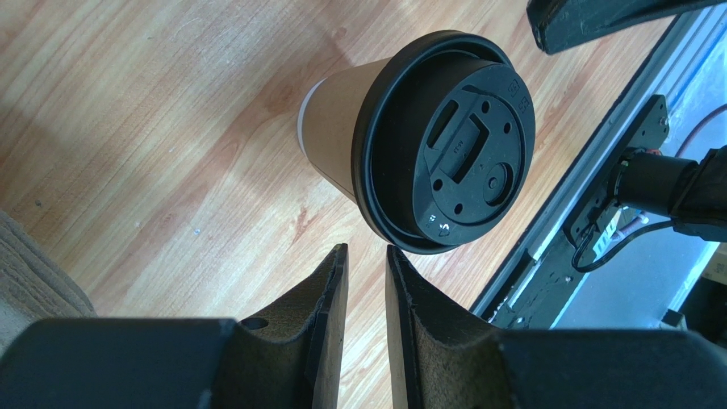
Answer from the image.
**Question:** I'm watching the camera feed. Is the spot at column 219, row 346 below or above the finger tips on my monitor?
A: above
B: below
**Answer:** B

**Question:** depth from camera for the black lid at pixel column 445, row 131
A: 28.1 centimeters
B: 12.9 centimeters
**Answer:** B

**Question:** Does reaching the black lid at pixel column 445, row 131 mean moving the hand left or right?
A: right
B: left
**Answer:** A

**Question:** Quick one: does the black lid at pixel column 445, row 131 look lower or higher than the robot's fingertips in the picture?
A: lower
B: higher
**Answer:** B

